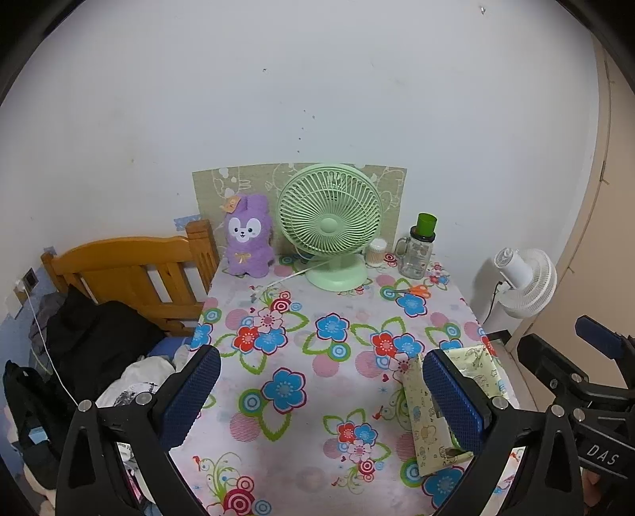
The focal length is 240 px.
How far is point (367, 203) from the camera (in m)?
0.447
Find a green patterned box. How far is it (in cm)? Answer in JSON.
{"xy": [435, 443], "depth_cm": 25.5}
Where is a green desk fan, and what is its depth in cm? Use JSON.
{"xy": [329, 206], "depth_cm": 44.5}
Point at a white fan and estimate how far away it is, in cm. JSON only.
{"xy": [528, 271], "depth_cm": 65.8}
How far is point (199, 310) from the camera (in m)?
0.826
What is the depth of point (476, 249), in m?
0.817
